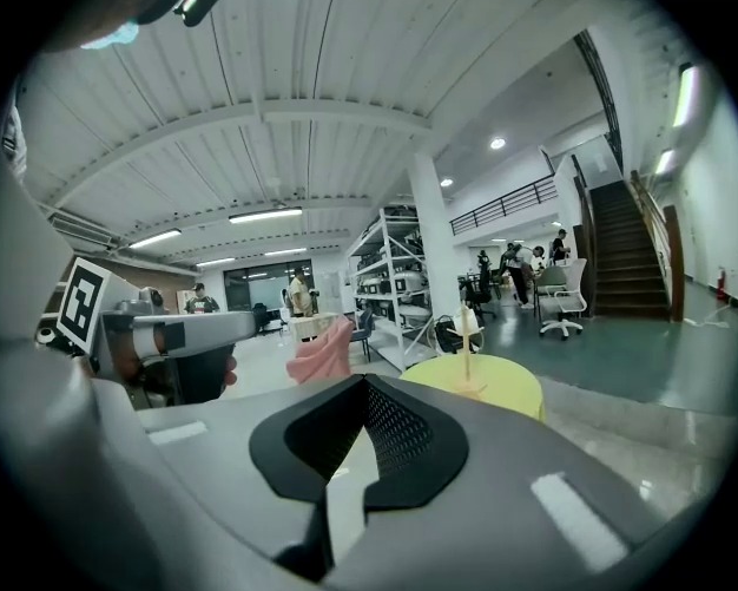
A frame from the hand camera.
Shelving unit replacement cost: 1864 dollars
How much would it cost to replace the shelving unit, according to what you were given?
Replacing the shelving unit would cost 1864 dollars.

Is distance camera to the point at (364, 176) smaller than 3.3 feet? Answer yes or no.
No

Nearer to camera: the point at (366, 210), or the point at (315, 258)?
Pretty sure it's the point at (366, 210).

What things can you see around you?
I can see a staircase, metal shelves, several people, office chairs, a pink cloth, a round yellow object, ceiling lights, a black-and-white marker and gripper parts.

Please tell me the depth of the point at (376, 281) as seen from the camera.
8.1 feet or so.

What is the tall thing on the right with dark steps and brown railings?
It is a staircase.

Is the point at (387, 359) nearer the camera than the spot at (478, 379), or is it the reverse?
Pretty sure it's the spot at (478, 379).

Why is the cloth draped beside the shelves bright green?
The cloth isn't green; it is pink.

